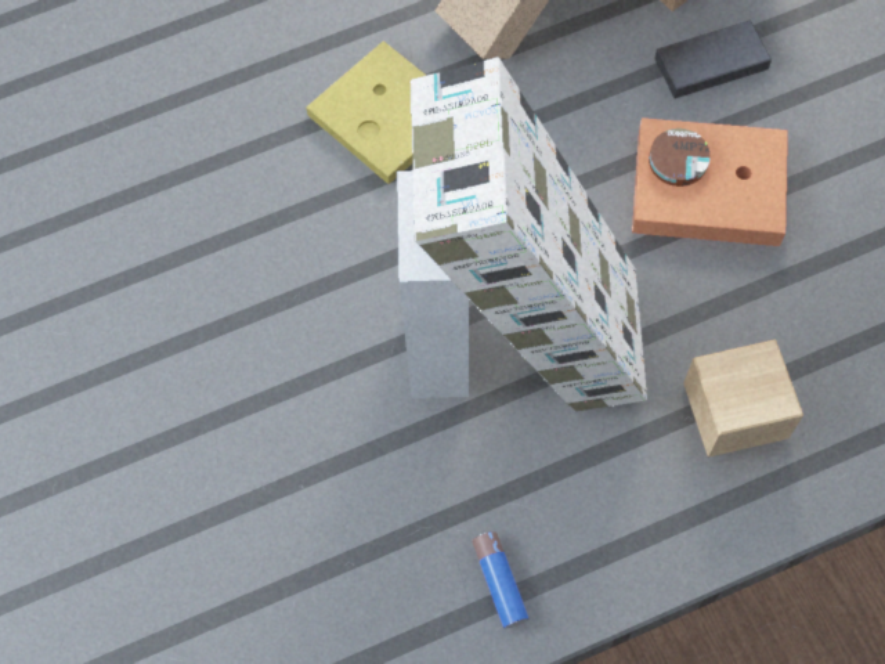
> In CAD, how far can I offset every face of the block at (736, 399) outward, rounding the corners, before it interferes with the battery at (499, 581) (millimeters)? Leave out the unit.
126
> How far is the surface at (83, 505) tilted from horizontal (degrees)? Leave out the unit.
0
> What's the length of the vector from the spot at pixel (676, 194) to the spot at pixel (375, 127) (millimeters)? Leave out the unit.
189
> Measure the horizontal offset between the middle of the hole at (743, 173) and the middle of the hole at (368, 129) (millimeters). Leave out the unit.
228
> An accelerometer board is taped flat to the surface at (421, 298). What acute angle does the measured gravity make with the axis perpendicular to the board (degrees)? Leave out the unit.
90
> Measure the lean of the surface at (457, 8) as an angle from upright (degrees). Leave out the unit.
43
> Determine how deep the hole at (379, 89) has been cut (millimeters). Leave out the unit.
4
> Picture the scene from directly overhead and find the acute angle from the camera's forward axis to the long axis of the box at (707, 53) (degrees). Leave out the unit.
73
